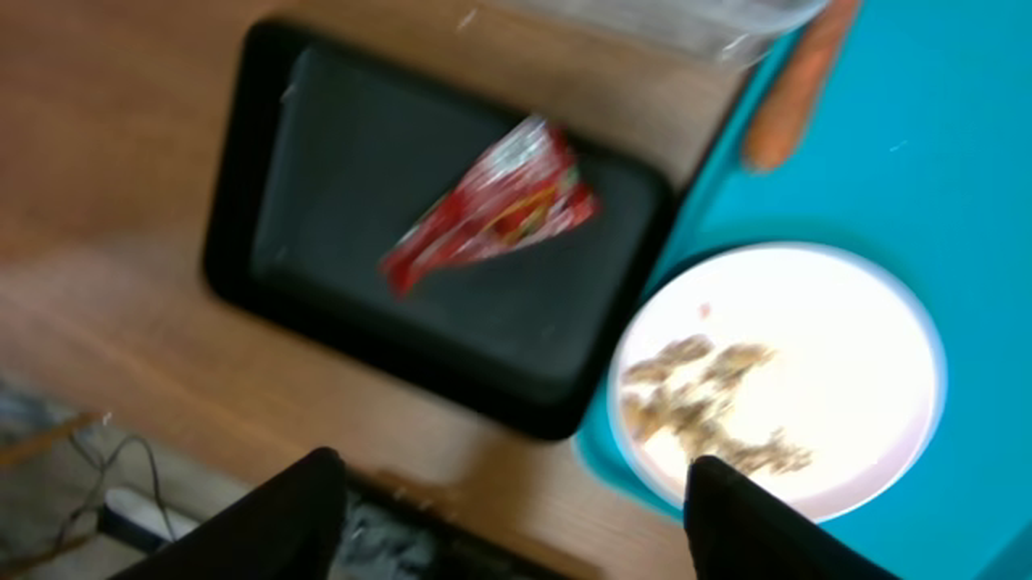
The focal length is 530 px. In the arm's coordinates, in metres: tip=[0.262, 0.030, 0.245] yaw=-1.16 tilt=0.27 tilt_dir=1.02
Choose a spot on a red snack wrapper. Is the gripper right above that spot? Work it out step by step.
Red snack wrapper: pixel (521, 200)
Going straight down, the gripper lands at: (577, 253)
Gap right in the image ≈ -0.033 m
Gap up in the image ≈ 0.035 m
Image right, in the arm's axes = (cos(yaw), sin(yaw)) = (cos(-1.16), sin(-1.16)) = (0.399, -0.917)
Image up, in the arm's axes = (-sin(yaw), cos(yaw)) = (0.917, 0.399)
Move = gap right × image right + gap up × image up = -0.033 × (0.399, -0.917) + 0.035 × (0.917, 0.399) = (0.019, 0.044) m
New position = tip + move = (0.262, 0.030) + (0.019, 0.044) = (0.281, 0.074) m
Length of the move = √(0.019² + 0.044²) = 0.048 m
Lined up (within 0.02 m)? 0.048 ≥ 0.02, so no
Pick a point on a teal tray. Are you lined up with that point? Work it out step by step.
Teal tray: pixel (900, 187)
Going straight down, the gripper lands at: (577, 253)
Gap right in the image ≈ 0.181 m
Gap up in the image ≈ 0.045 m
Image right, in the arm's axes = (cos(yaw), sin(yaw)) = (cos(-1.16), sin(-1.16)) = (0.399, -0.917)
Image up, in the arm's axes = (-sin(yaw), cos(yaw)) = (0.917, 0.399)
Move = gap right × image right + gap up × image up = 0.181 × (0.399, -0.917) + 0.045 × (0.917, 0.399) = (0.113, -0.148) m
New position = tip + move = (0.262, 0.030) + (0.113, -0.148) = (0.375, -0.118) m
Length of the move = √(0.113² + (-0.148)²) = 0.186 m
Lined up (within 0.02 m)? 0.186 ≥ 0.02, so no
